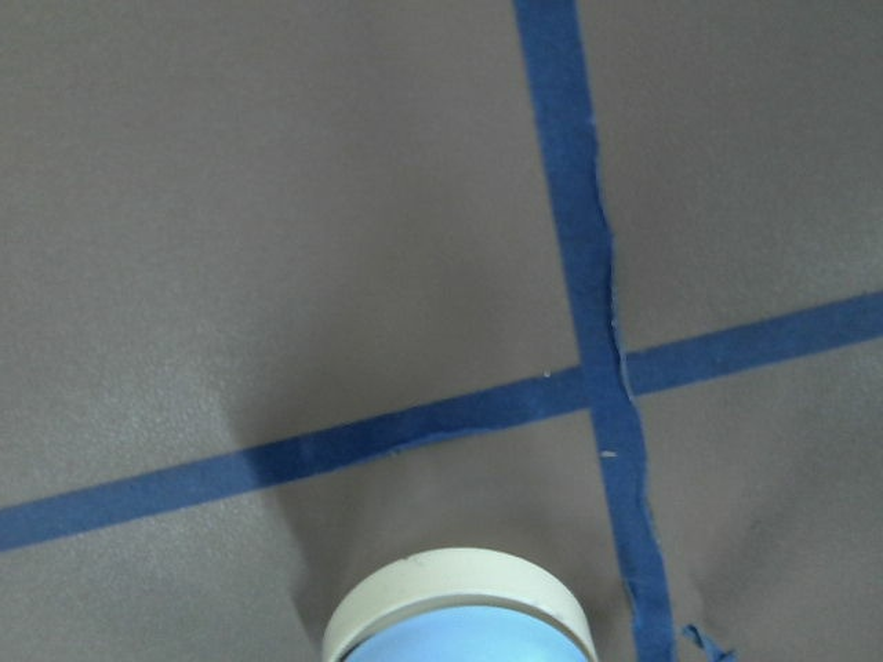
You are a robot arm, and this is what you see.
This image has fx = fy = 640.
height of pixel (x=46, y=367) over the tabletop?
0.000 meters.
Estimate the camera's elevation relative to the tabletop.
0.137 meters.
